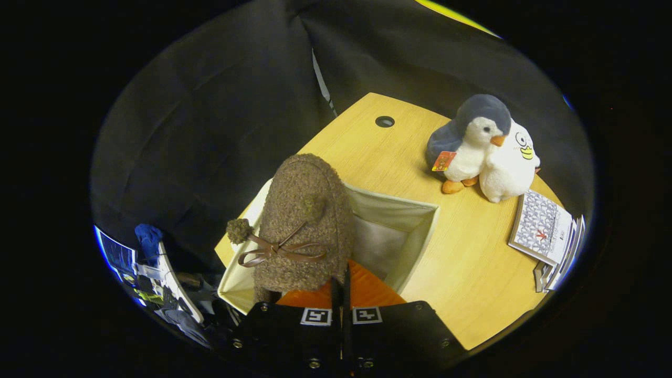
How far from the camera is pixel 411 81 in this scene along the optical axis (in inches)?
16.15

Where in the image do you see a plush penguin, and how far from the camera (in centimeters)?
(468, 141), 22.0 centimeters

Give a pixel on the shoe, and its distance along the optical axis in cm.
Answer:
[304, 226], 12.5 cm

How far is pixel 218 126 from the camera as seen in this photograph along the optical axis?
0.489 m

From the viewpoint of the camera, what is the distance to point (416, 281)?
0.882 feet

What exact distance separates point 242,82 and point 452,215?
816 mm

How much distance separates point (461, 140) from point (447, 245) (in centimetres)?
22.9

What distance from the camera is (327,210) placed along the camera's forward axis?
0.133 m

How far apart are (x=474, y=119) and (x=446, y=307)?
0.393 metres

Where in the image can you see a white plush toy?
(511, 165)

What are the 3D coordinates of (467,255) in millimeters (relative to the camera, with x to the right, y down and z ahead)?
(256, 141, 262)

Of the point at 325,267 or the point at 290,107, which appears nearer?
the point at 325,267

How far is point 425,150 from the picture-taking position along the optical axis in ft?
1.266

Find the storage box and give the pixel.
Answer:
(415,236)

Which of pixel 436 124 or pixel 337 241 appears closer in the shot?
pixel 337 241

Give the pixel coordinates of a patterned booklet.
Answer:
[543,226]

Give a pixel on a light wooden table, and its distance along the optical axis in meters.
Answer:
(462, 278), 0.244 meters

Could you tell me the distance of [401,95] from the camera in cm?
49.9

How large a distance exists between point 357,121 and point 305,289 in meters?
0.512

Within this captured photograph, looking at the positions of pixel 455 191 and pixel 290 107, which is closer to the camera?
pixel 455 191

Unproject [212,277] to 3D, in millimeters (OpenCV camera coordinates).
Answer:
(-793, 579, 713)

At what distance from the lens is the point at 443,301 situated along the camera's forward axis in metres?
0.234

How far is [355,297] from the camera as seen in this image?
0.279ft
